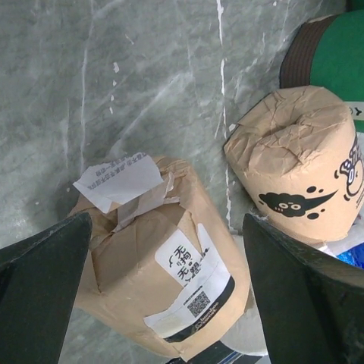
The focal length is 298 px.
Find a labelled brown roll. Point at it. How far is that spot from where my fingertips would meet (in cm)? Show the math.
Where the fingertips would meet: at (179, 221), depth ≈ 14.9 cm
Labelled brown roll: at (155, 280), depth ≈ 16.0 cm
Forward = object depth - fingertip depth = 16.0 - 14.9 = 1.1 cm
Right of the fingertips ≈ -1.3 cm
Down from the fingertips ≈ 3.4 cm
Straight-line distance = √(forward² + right² + down²) = √(1.1² + (-1.3)² + 3.4²) = 3.8 cm
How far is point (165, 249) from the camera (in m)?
0.157
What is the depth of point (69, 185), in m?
0.220
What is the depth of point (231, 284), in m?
0.204
